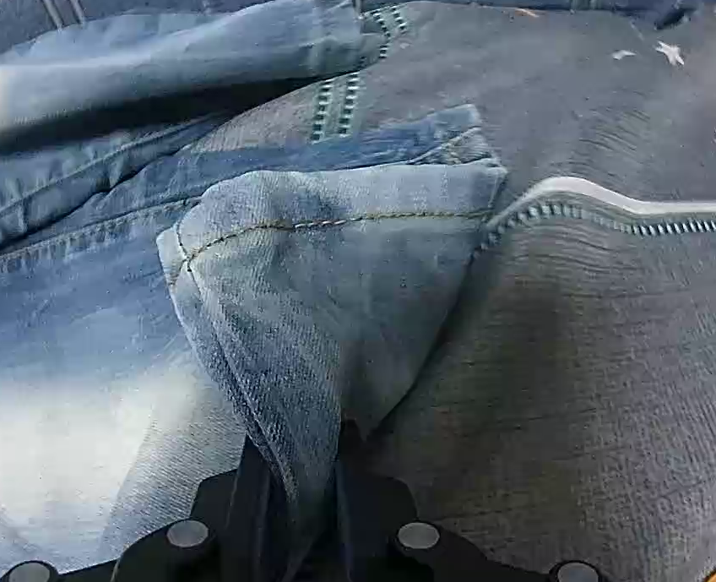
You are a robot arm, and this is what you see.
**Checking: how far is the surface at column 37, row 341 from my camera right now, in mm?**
The camera sees the surface at column 37, row 341 at a depth of 146mm.

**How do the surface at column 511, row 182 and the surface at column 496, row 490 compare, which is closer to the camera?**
Of the surface at column 511, row 182 and the surface at column 496, row 490, the camera is closer to the surface at column 496, row 490.

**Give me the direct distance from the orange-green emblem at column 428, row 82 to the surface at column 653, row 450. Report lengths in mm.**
The camera can't see the orange-green emblem from here.

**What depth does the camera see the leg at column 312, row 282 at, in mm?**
The leg at column 312, row 282 has a depth from the camera of 114mm.

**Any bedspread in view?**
Yes

